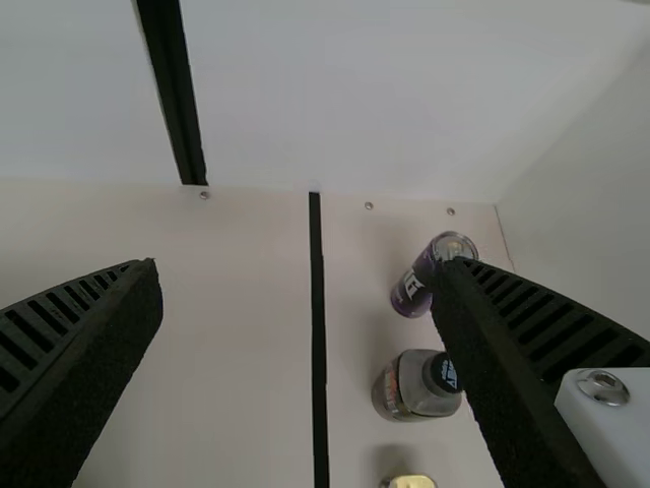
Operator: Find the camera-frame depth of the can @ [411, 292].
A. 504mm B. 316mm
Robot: A.
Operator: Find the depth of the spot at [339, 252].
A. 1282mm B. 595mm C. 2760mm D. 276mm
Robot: B.
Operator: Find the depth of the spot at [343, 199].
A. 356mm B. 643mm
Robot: B.
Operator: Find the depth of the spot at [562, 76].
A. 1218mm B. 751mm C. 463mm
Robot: C.
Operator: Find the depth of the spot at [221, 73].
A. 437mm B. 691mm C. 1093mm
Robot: A.
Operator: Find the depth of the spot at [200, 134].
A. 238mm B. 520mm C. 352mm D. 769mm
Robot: B.
